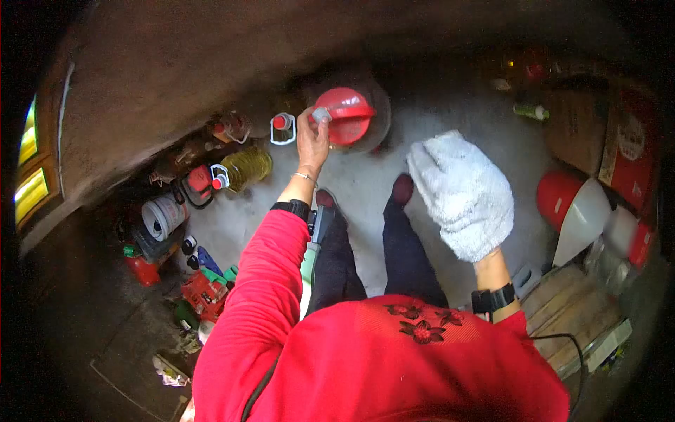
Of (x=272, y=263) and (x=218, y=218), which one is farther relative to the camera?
(x=218, y=218)

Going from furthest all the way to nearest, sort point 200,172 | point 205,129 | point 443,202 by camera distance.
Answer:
1. point 200,172
2. point 205,129
3. point 443,202

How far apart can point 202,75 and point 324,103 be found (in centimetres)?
70.8

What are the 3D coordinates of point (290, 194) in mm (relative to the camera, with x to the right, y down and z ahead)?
(-94, -23, 359)

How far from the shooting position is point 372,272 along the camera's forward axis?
113.2cm

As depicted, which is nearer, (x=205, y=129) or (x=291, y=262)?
(x=291, y=262)

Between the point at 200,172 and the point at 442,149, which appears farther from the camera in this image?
the point at 200,172

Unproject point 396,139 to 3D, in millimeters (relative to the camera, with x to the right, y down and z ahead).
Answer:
(212, -290, 866)

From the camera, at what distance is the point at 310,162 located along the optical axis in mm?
390

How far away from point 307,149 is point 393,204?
61.4 centimetres

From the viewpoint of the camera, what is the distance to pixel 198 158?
0.809 metres

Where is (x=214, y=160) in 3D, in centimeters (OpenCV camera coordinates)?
(-59.6, -21.6, 83.2)

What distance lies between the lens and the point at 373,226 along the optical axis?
1.045 m

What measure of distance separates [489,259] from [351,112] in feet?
1.400

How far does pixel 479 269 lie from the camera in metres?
0.313

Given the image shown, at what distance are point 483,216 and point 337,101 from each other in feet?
1.325

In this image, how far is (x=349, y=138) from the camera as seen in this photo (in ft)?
1.649

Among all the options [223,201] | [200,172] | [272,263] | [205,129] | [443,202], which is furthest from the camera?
[223,201]

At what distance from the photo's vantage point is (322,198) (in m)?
1.015

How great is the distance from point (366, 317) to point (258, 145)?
2.993ft

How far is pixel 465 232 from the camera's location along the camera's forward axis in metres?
0.325

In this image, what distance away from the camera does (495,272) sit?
289 millimetres

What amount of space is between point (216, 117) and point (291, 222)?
69.6 cm
